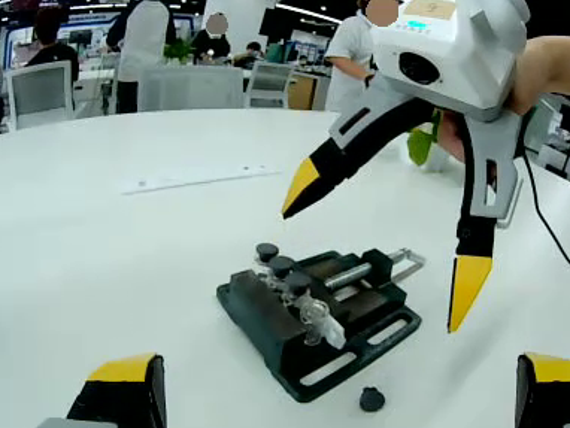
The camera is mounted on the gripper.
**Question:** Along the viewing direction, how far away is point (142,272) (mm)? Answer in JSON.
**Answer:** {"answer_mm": 303}

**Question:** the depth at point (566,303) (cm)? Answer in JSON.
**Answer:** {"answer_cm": 30.9}

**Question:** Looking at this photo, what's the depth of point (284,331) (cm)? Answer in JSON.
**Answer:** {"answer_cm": 20.6}

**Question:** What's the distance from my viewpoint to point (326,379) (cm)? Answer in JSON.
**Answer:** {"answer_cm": 21.3}

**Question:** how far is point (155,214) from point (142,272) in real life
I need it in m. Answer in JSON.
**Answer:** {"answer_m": 0.123}

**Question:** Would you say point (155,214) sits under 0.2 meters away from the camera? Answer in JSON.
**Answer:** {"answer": false}

